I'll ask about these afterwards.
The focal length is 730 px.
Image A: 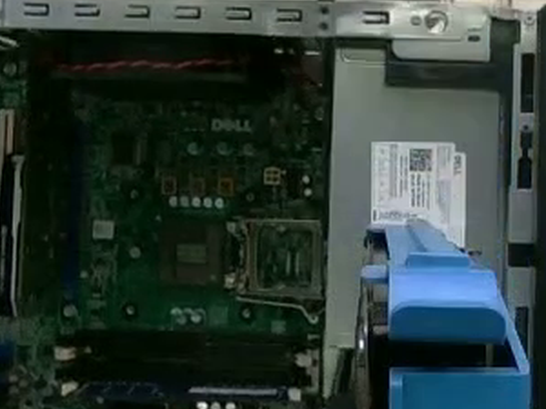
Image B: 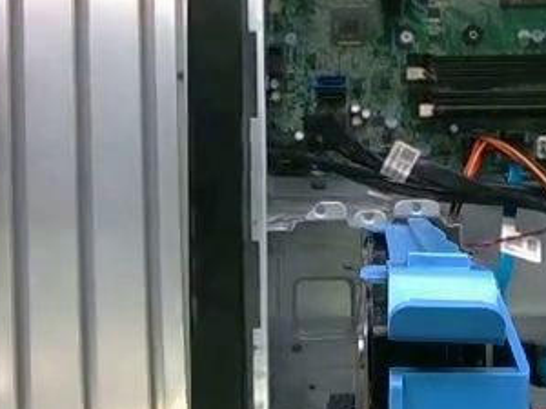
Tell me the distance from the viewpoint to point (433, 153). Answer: 40.3 centimeters
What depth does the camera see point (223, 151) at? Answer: 26.1 centimeters
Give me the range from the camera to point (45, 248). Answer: 45.8 centimeters
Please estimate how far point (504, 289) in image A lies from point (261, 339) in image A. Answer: 19.8 centimeters
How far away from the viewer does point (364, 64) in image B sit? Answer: 40.7 centimeters
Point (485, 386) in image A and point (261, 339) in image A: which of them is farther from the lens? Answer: Point (261, 339) in image A
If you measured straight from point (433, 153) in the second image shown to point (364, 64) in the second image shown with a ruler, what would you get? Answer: 6.5 centimeters
